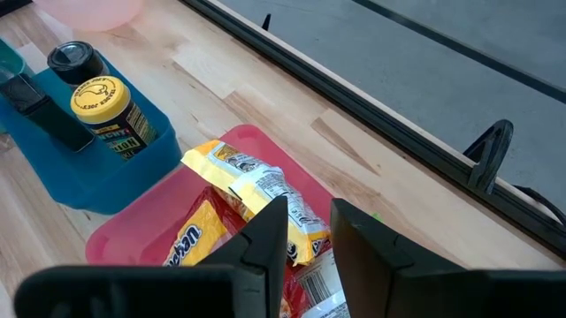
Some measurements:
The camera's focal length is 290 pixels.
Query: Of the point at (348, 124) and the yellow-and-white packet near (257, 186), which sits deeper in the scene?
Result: point at (348, 124)
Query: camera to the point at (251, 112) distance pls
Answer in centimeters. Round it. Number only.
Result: 38
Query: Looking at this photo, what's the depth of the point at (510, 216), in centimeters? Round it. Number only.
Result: 30
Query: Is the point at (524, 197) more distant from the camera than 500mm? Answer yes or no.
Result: no
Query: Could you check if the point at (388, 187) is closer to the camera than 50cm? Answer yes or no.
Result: yes
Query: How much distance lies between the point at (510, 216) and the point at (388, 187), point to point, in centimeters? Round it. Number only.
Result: 12
